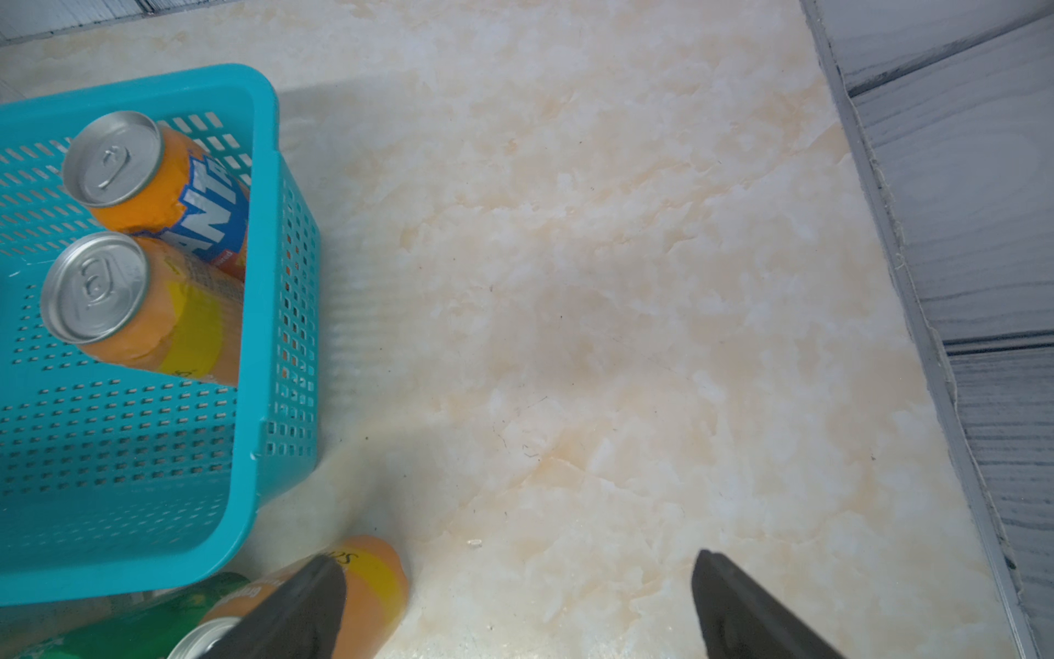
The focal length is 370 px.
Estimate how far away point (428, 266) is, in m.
0.29
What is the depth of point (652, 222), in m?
0.28
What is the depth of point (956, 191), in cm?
26.9
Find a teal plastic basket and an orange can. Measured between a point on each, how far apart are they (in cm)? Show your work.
Teal plastic basket: pixel (144, 463), depth ≈ 27.9 cm
Orange can: pixel (133, 300), depth ≈ 17.6 cm
Gap across the image ≈ 14.3 cm
Depth gap = 27.9 - 17.6 = 10.3 cm
Straight-line distance = √(gap across the image² + depth gap²) = √(14.3² + 10.3²) = 17.6 cm
